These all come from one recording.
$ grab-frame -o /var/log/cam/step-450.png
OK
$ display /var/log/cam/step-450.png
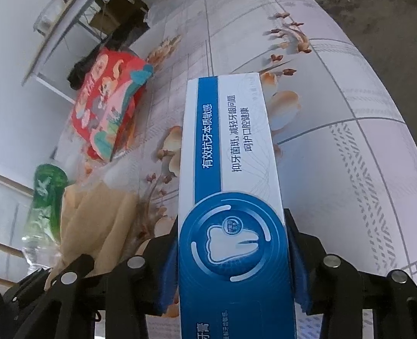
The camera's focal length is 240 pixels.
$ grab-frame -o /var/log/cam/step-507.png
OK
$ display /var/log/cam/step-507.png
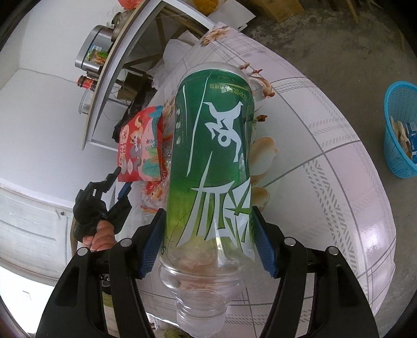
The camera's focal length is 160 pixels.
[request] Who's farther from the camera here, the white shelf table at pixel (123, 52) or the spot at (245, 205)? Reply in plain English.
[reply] The white shelf table at pixel (123, 52) is further.
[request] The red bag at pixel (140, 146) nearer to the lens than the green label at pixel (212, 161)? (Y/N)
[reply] N.
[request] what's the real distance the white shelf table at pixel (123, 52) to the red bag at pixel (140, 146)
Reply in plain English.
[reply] That's roughly 61.5 cm.
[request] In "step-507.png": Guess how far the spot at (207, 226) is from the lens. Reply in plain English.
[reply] Maybe 8.9 cm.
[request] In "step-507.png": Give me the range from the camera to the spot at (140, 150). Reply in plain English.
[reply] The depth is 26.5 cm.
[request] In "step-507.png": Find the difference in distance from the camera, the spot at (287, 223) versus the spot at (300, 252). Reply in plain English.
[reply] About 4.0 cm further away.
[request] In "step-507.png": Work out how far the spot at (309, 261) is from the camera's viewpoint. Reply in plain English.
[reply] I'd estimate 6.3 cm.
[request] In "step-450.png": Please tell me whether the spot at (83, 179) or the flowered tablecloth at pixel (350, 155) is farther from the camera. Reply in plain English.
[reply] Probably the spot at (83, 179).
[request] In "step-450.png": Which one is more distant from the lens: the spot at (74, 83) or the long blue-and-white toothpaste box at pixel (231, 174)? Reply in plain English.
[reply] Farther: the spot at (74, 83)
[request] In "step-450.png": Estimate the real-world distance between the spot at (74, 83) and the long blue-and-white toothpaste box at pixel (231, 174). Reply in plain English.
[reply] 137.8 cm or so.
